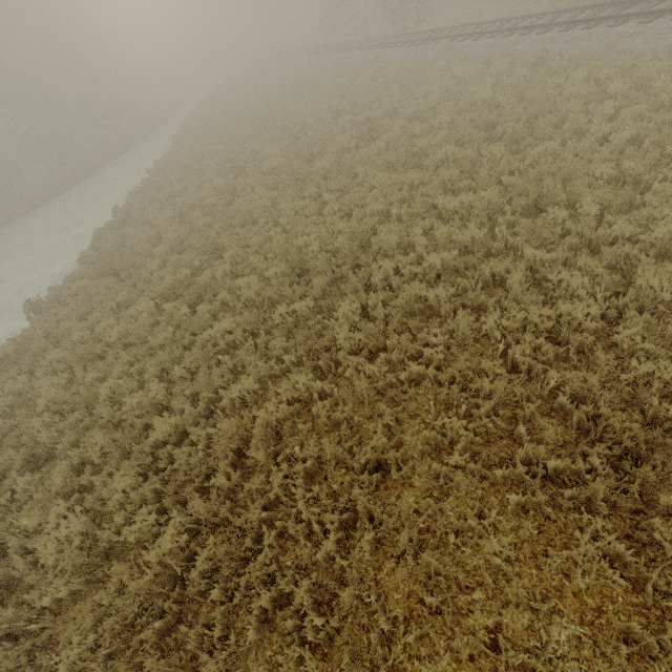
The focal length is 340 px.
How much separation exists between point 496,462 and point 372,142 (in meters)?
12.8

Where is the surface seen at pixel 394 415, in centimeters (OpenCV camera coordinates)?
(91, 123, 522)

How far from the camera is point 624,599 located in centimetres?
335

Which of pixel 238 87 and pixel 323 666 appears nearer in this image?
pixel 323 666

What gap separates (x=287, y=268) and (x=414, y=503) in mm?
6108

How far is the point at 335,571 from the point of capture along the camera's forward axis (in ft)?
13.3

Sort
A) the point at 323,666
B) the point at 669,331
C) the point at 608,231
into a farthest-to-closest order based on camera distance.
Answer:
1. the point at 608,231
2. the point at 669,331
3. the point at 323,666

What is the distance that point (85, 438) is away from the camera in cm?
703

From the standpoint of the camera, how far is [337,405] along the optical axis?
5977 mm

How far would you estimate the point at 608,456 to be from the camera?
3.99 metres

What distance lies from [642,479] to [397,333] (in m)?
3.99

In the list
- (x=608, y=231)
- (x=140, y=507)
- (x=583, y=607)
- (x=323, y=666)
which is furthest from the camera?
(x=608, y=231)

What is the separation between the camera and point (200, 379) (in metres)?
6.80

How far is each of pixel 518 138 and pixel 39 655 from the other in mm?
14000

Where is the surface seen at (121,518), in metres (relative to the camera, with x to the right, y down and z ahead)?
(-3.56, 3.02, 5.57)

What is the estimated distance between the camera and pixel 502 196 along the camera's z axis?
8.27m

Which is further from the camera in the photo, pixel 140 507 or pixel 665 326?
pixel 140 507

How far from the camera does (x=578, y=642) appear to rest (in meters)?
3.27

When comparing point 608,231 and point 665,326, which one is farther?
point 608,231
